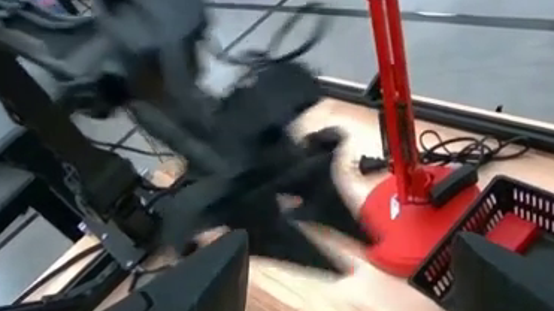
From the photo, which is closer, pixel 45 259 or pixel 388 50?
pixel 388 50

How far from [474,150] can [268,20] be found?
3154mm

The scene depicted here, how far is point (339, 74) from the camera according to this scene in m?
2.587

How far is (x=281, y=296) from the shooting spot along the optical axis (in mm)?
583

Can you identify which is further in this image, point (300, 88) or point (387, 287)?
point (387, 287)

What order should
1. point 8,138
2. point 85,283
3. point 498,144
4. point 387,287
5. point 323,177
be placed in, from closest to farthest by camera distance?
point 323,177, point 387,287, point 498,144, point 85,283, point 8,138

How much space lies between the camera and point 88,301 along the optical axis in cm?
71.5

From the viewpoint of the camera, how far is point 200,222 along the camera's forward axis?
27.9 centimetres

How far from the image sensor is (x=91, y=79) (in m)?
0.361

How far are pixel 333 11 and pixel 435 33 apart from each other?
0.903m

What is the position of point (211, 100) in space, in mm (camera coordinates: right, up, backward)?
(-46, 39, -348)

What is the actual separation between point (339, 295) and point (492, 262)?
0.484 m

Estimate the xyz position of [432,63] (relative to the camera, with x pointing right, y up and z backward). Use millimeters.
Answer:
(744, 439, -2281)

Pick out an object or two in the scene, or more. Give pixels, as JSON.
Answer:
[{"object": "basket", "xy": [551, 257]}]

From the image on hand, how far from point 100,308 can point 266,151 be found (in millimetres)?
510

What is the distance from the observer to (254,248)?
32.4cm

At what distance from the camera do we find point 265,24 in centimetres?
353.3

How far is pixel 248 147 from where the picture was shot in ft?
1.099
